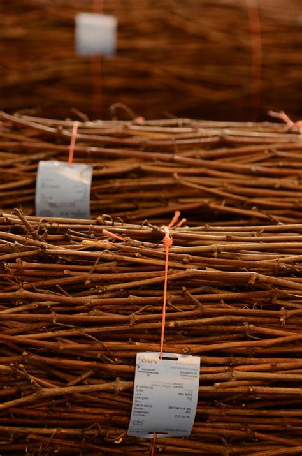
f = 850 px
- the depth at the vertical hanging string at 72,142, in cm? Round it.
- I'd estimate 135 cm.
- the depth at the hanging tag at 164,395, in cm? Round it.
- I'd estimate 106 cm.
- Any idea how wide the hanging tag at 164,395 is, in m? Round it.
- I'd put it at 0.08 m.
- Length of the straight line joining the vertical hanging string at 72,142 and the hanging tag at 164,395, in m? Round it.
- Straight line: 0.47 m.
